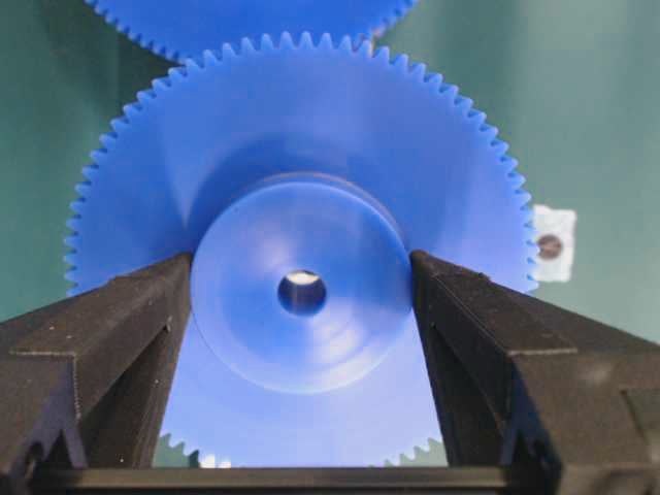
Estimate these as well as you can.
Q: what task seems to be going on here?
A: gripping or placing a gear
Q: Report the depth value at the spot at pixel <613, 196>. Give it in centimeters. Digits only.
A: 27.0
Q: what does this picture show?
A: a blue plastic gear with a round hub sits between two dark gripper fingers, with part of another blue piece behind it at the top.
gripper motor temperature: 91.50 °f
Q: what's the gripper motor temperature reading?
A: the gripper motor temperature is 91.50 °f.
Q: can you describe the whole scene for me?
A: a dark two-fingered gripper is closed around the round hub of a blue toothed gear, which has a hole through its middle. part of another blue toothed wheel shows at the top edge. the background is a plain green surface, with a small whitish piece with a dark round spot off to the right.
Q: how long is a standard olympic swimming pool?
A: an olympic swimming pool is 50 metres long.
